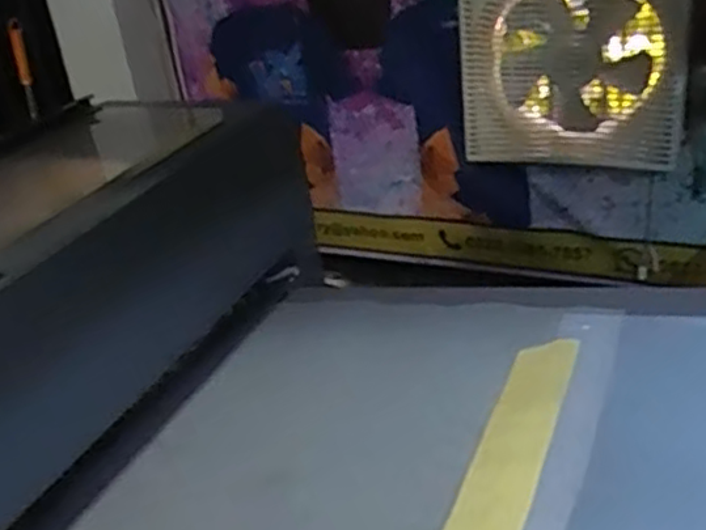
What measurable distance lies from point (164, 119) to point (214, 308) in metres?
0.215

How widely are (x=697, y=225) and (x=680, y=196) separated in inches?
2.27

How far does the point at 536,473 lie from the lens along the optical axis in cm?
50.9

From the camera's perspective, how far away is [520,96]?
1401 mm

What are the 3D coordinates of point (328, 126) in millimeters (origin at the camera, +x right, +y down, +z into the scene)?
(-51, -284, 1573)

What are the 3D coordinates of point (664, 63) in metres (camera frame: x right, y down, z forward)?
(0.504, -0.327, 1.251)

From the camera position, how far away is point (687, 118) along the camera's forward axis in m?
1.256

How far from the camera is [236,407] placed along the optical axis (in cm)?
67.4

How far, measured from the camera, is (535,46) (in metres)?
1.345

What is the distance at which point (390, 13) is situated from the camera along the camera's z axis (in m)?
1.439

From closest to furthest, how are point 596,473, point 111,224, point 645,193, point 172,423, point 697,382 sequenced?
point 596,473 → point 697,382 → point 111,224 → point 172,423 → point 645,193

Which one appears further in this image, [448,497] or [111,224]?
[111,224]

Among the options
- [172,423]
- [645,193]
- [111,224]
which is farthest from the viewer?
[645,193]

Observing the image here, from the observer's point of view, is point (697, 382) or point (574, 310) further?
point (574, 310)

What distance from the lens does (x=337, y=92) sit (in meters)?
1.559

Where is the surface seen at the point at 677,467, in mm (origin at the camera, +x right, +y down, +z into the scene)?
(201, 125, 484)

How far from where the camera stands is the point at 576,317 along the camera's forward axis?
0.661 metres

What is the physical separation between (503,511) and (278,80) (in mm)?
1220

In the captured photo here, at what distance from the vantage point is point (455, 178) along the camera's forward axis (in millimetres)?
1467

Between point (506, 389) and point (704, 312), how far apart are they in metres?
0.181

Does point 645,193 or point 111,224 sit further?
point 645,193

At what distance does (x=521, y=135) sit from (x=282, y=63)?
0.502 metres

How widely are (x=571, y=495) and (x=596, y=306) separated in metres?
0.222
